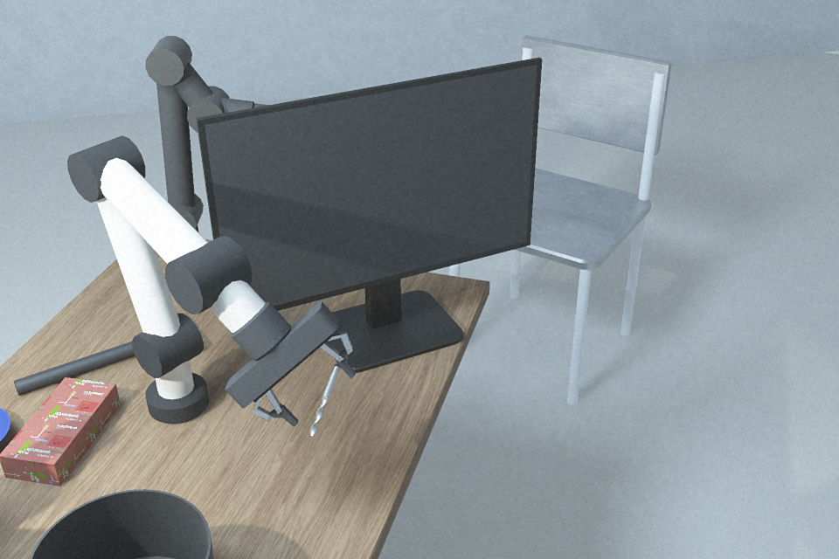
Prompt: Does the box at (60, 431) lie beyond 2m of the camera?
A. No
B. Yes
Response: A. No

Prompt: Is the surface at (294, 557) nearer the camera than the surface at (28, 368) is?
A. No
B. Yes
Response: B. Yes

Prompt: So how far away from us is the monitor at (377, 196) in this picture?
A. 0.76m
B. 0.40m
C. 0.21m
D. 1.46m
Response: D. 1.46m

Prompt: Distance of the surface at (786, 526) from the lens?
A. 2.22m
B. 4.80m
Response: A. 2.22m

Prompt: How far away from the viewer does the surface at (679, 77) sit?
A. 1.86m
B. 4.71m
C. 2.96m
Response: B. 4.71m

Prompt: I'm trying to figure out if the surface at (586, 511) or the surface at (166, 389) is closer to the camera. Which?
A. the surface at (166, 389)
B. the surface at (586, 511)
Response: A. the surface at (166, 389)

